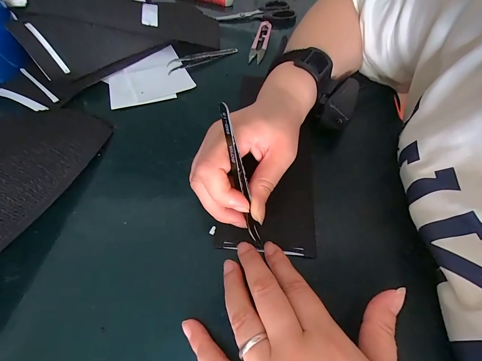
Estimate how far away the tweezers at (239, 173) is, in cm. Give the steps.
Edges: (219, 106), (256, 244)
Physical size parallel to the image plane ≈ 10.4 cm
Size in pixels = √((256 − 219)² + (244 − 106)²) = 143 px
Focal length ≈ 240 px
Distance = focal length × physical size / size in pixels = 240 × 10.4 / 143 = 17.5 cm
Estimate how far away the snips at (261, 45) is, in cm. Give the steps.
Edges: (263, 21), (249, 63)
Physical size parallel to the image plane ≈ 7.0 cm
Size in pixels = √((263 − 249)² + (63 − 21)²) = 44 px
Distance = focal length × physical size / size in pixels = 240 × 7.0 / 44 = 38.2 cm
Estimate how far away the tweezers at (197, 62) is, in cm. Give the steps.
Edges: (168, 67), (235, 48)
Physical size parallel to the image plane ≈ 10.0 cm
Size in pixels = √((235 − 168)² + (67 − 48)²) = 70 px
Distance = focal length × physical size / size in pixels = 240 × 10.0 / 70 = 34.3 cm
